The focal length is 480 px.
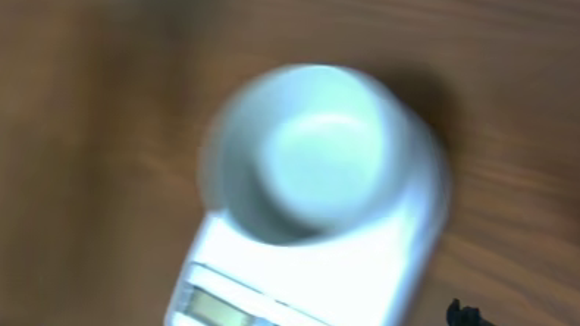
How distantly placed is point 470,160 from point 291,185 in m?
0.122

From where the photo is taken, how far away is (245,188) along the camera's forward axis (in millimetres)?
326

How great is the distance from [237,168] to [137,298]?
16.1cm

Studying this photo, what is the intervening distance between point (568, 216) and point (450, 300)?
3.38 inches

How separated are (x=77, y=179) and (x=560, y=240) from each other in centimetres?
41.8

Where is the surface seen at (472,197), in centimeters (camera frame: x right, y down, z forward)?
(11.9, 2.3, 32.8)

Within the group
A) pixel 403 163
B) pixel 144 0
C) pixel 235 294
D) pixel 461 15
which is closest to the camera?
pixel 403 163

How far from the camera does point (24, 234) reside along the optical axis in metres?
0.470

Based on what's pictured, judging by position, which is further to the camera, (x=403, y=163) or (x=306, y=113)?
(x=306, y=113)

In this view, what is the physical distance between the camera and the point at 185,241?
39.5 centimetres

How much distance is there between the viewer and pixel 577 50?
341mm

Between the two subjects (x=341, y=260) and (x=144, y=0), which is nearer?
(x=341, y=260)

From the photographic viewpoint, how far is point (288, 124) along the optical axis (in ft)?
1.120

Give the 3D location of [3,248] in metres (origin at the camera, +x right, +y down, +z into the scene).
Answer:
(-0.307, 0.091, 0.475)

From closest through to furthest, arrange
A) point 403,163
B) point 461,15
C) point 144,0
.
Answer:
point 403,163
point 461,15
point 144,0

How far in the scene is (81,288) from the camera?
416 millimetres

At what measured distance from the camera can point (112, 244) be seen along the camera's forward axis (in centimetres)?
42.2

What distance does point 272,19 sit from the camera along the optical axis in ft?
1.484

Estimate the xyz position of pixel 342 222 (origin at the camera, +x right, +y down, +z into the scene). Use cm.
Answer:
(3.3, 3.8, 30.9)

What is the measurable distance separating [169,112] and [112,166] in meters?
0.079

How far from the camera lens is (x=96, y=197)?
45.2 centimetres

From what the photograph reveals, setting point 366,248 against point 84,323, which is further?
point 84,323

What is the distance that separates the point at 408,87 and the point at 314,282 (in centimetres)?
16.5
